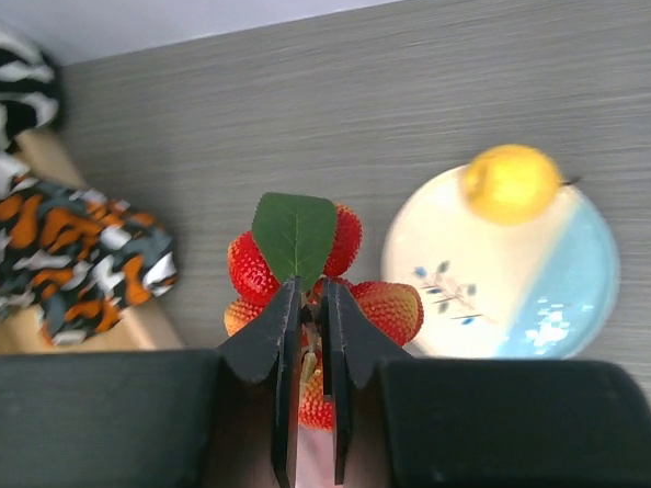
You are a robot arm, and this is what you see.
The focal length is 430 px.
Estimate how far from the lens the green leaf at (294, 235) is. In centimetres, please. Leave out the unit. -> 19.6
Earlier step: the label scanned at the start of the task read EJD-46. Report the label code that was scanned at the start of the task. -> The label code scanned at the start was EJD-46.
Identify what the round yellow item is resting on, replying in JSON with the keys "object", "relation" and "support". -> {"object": "round yellow item", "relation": "on", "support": "plate"}
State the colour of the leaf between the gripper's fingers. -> The leaf is green.
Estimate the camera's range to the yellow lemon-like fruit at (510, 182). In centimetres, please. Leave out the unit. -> 35.4
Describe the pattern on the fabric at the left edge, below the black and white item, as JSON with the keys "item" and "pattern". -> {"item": "fabric", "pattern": "camouflage-like patches"}
